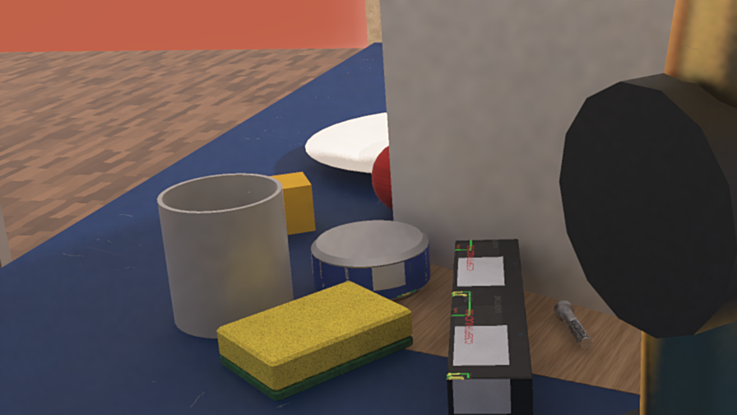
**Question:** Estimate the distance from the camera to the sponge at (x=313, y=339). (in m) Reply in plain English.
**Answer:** Close to 0.598 meters.

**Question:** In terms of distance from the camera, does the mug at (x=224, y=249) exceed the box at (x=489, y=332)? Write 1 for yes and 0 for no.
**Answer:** 1

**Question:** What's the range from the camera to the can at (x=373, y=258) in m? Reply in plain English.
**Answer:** Looks like 0.687 meters.

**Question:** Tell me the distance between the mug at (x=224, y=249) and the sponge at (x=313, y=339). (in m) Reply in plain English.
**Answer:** That's roughly 0.092 meters.

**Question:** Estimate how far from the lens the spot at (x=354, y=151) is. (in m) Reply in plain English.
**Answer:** Close to 1.054 meters.

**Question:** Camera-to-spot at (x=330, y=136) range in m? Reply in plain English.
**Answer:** I'd say 1.078 meters.

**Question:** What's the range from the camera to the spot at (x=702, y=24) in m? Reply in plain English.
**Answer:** Depth: 0.343 meters.

